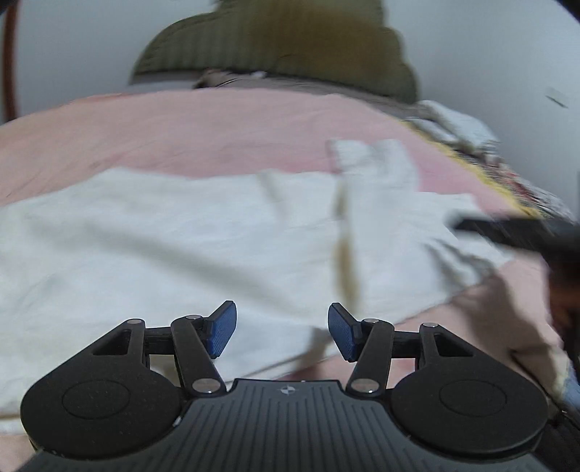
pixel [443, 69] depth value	161.3 centimeters
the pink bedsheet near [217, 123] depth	42.1 centimeters
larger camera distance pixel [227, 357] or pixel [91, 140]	pixel [91, 140]
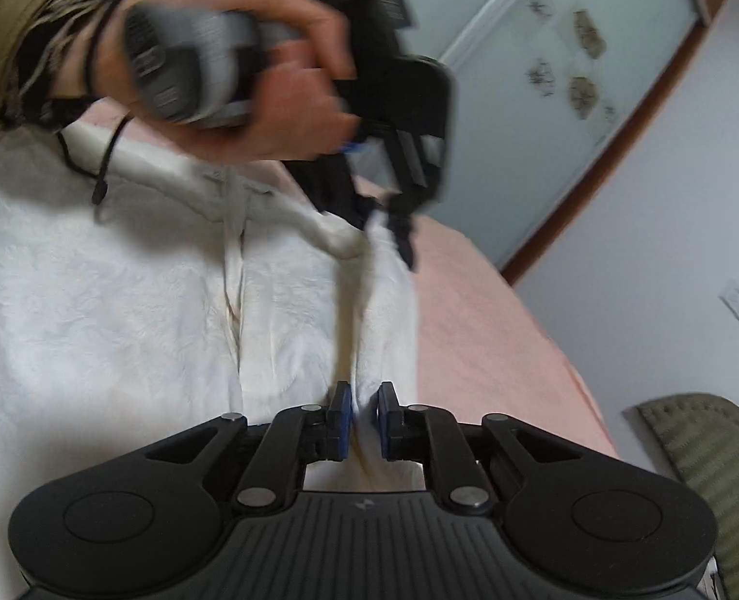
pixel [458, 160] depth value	109.3 centimeters
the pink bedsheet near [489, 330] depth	48.3 centimeters
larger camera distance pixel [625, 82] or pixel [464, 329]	pixel [625, 82]
